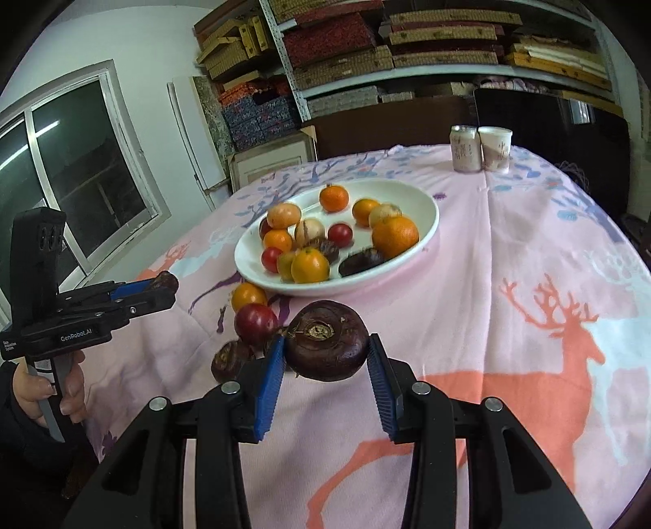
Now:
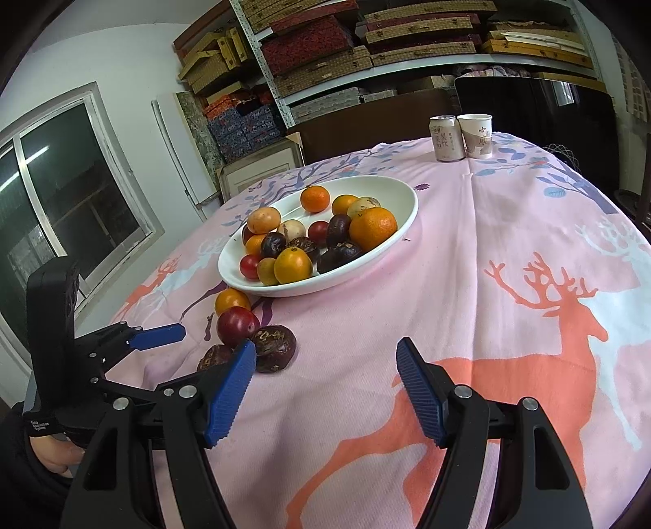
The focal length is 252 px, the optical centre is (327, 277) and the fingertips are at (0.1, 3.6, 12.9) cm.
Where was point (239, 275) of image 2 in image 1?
[256, 269]
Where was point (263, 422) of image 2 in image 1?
[282, 419]
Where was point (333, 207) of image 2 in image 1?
[354, 210]
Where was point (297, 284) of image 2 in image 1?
[317, 285]
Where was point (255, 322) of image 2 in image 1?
[274, 320]
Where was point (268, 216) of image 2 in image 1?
[288, 212]
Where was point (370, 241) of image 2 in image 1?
[393, 248]
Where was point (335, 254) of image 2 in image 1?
[358, 258]
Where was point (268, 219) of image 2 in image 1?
[288, 214]
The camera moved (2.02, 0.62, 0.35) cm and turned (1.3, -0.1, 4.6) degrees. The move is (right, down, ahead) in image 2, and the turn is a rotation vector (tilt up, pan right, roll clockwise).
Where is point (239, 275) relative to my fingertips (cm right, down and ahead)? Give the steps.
In image 1: (256, 269)
Lens distortion: too large to triangulate
Estimated depth ≈ 28.7 cm
Right of the camera ≈ -10.5 cm
Down from the camera ≈ -0.3 cm
From the fingertips = (right, down, depth) − fingertips = (-10.5, -0.3, 28.7) − (0.1, 3.6, 12.9) = (-10.6, -3.9, 15.8) cm
Between the fingers? no
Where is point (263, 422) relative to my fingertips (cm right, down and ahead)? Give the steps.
In image 1: (282, 419)
Lens distortion: too large to triangulate
Estimated depth ≈ 14.6 cm
Right of the camera ≈ -4.3 cm
Down from the camera ≈ 9.8 cm
From the fingertips = (right, down, depth) − fingertips = (-4.3, 9.8, 14.6) − (0.1, 3.6, 12.9) = (-4.4, 6.2, 1.7) cm
Between the fingers? no
